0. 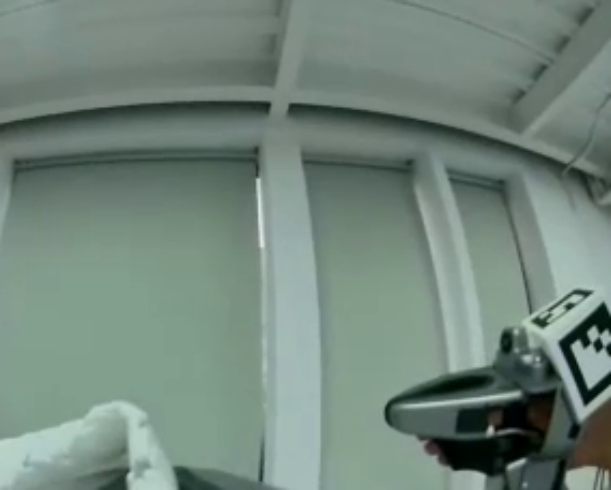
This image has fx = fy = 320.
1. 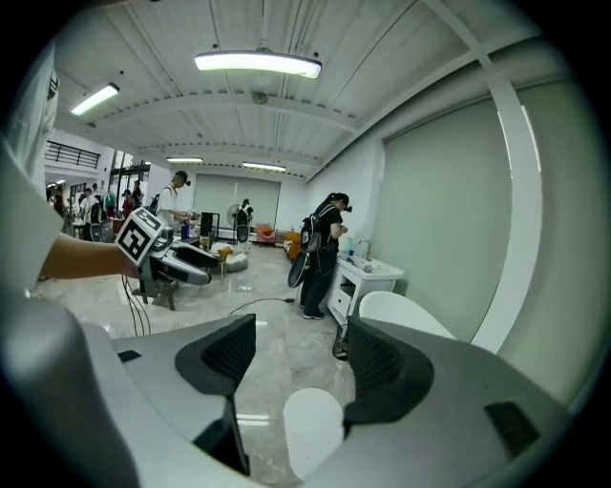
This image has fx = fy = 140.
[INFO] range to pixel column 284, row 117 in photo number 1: 2.03 metres.
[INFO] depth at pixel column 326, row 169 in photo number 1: 3.58 metres.
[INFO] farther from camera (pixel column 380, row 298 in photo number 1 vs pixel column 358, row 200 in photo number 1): Pixel column 358, row 200 in photo number 1.
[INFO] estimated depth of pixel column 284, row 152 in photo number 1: 3.43 metres.
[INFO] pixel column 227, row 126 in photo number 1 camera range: 2.24 metres.
